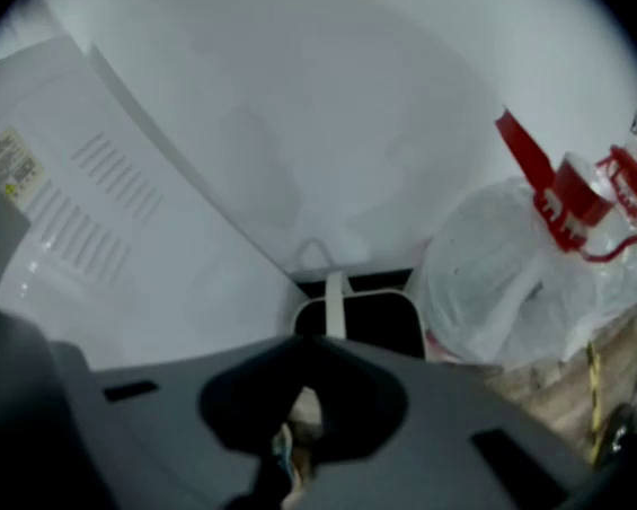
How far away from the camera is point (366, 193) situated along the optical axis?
24.9 cm

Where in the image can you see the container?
(377, 318)

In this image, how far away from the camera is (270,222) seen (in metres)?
0.299

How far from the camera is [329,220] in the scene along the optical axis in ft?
0.978

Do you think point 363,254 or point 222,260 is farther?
point 363,254

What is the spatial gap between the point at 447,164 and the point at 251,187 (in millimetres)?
286

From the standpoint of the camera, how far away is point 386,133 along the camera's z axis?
0.172 meters

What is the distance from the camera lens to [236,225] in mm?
297

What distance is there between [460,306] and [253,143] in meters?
0.296

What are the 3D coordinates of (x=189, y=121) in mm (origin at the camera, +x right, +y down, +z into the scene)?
(-151, -162, 140)

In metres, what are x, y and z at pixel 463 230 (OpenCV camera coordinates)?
(0.155, -0.025, 0.152)

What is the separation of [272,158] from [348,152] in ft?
0.322

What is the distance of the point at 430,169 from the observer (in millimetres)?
207

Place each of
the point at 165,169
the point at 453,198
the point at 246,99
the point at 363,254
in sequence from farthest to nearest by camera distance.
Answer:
1. the point at 363,254
2. the point at 453,198
3. the point at 165,169
4. the point at 246,99

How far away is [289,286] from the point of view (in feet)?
1.476

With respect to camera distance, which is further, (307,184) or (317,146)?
(307,184)

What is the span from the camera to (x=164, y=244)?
0.553 feet

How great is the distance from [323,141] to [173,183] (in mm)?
211
